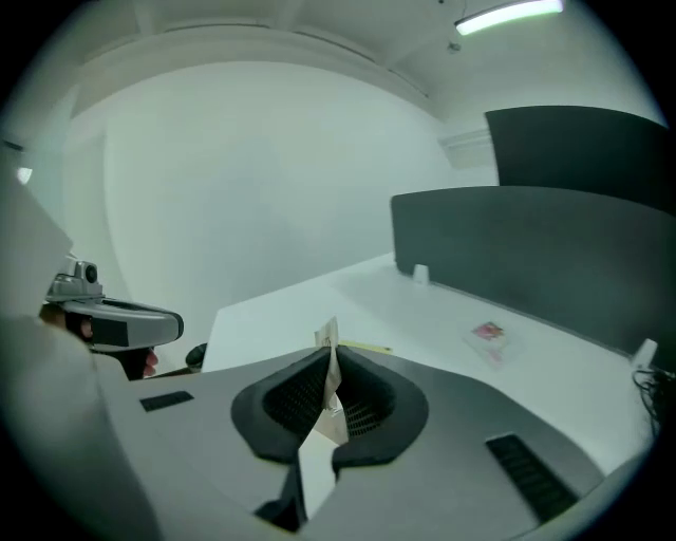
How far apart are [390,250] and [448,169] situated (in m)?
2.112

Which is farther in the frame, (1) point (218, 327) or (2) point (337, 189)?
(2) point (337, 189)

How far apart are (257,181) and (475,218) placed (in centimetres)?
123.9

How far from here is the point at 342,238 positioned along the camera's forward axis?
1.417 m

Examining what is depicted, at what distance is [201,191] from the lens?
82.6cm

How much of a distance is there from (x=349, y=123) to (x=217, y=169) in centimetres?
126.3

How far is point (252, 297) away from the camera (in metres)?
1.132

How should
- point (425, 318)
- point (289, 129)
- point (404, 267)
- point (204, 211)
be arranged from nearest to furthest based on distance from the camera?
point (425, 318), point (404, 267), point (204, 211), point (289, 129)

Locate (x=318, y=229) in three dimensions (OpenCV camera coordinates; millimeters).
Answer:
(-145, -302, 1291)

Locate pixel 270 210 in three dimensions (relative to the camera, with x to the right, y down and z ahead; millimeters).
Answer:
(-477, -407, 1085)

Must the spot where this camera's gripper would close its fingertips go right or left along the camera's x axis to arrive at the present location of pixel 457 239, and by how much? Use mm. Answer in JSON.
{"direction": "right", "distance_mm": 286}

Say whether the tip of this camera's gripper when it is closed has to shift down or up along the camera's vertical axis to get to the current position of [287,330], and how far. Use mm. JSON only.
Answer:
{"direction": "down", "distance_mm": 92}

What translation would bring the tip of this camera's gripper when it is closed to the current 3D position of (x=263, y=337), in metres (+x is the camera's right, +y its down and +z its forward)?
(-0.156, 0.108, 0.216)

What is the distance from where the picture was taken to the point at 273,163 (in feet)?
3.354

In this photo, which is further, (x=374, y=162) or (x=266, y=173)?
(x=374, y=162)

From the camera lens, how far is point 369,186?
146.1cm

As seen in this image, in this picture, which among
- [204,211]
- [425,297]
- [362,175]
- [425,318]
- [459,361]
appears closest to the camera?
[459,361]

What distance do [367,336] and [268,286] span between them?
1.061 meters

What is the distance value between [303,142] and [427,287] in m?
1.375

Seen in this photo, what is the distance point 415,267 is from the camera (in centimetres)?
44.4

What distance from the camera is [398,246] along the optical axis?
1.583 ft

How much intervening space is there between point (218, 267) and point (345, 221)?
3.595ft

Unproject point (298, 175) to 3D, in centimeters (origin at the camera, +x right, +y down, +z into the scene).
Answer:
(-29.4, -70.7, 113.1)

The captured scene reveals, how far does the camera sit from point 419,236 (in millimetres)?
402

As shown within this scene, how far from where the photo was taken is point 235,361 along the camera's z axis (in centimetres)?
25.7

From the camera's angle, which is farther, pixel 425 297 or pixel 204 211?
pixel 204 211

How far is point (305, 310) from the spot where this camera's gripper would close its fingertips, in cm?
31.8
